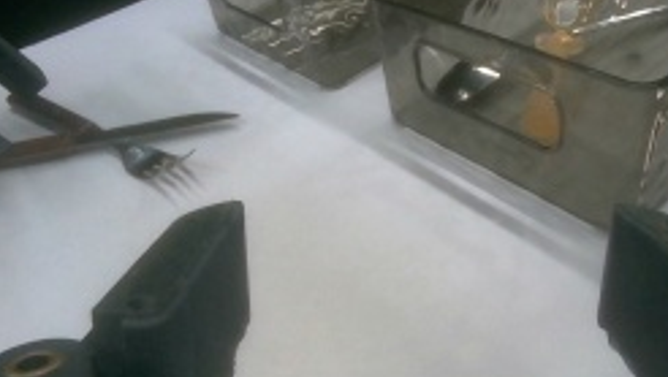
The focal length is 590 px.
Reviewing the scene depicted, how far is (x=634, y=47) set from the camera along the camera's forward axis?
34.3 cm

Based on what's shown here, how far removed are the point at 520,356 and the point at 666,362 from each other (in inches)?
5.43

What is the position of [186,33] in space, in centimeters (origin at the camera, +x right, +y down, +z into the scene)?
(-11.7, -12.3, 48.1)

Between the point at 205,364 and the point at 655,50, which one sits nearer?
the point at 205,364

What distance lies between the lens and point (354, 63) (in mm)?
375

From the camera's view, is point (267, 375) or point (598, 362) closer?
point (598, 362)

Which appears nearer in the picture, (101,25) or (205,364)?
(205,364)

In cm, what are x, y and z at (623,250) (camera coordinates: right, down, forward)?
(4.6, 1.0, 9.1)

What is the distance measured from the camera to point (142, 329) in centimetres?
6.6

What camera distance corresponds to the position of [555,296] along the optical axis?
228 mm

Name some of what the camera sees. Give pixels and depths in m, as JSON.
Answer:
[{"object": "knife", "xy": [88, 136], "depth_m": 0.378}]

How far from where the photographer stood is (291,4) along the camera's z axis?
0.35m

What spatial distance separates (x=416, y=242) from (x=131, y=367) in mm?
206

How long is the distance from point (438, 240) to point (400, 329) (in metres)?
0.05

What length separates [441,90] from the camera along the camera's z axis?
34.1 centimetres

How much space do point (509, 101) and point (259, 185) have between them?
14.5cm

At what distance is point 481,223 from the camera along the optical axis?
0.27 metres

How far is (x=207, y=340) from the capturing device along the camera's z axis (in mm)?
79
